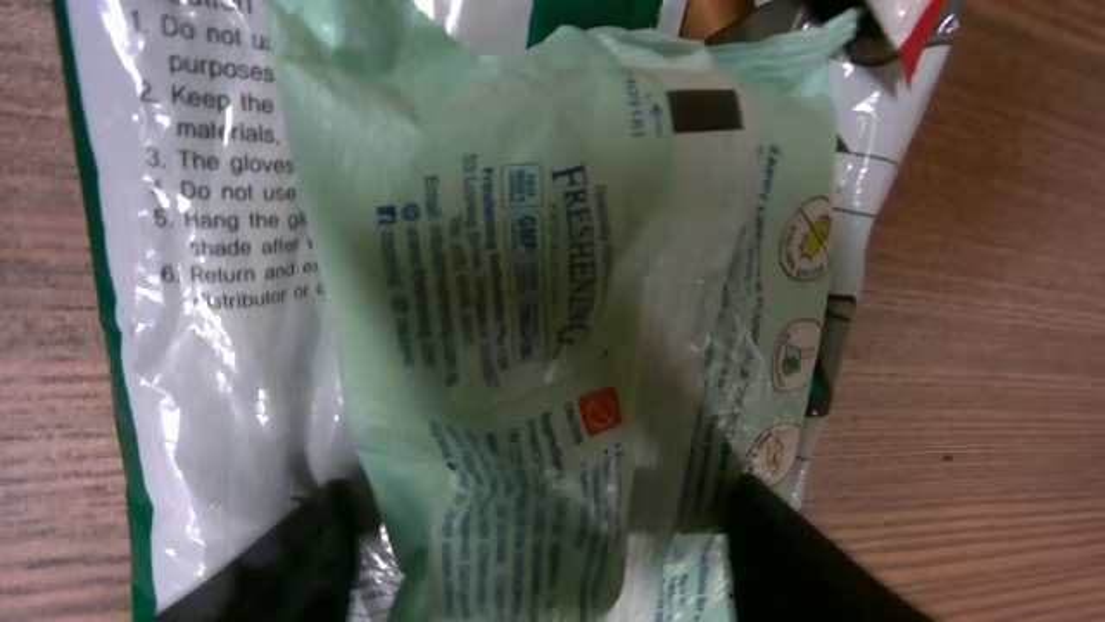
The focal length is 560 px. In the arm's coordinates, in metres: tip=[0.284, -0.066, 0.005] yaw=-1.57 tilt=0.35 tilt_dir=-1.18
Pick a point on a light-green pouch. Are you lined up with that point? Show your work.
Light-green pouch: pixel (555, 189)
Going straight down, the gripper lands at: (548, 509)
Gap right in the image ≈ -0.005 m
Gap up in the image ≈ 0.056 m
Image right, in the arm's axes = (cos(yaw), sin(yaw)) = (cos(-1.57), sin(-1.57)) = (0.001, -1.000)
Image up, in the arm's axes = (-sin(yaw), cos(yaw)) = (1.000, 0.001)
Move = gap right × image right + gap up × image up = -0.005 × (0.001, -1.000) + 0.056 × (1.000, 0.001) = (0.056, 0.005) m
Target = tip + move = (0.284, -0.066) + (0.056, 0.005) = (0.340, -0.061) m
Distance to move = √(0.056² + 0.005²) = 0.056 m
Lined up (within 0.02 m)? 0.056 ≥ 0.02, so no
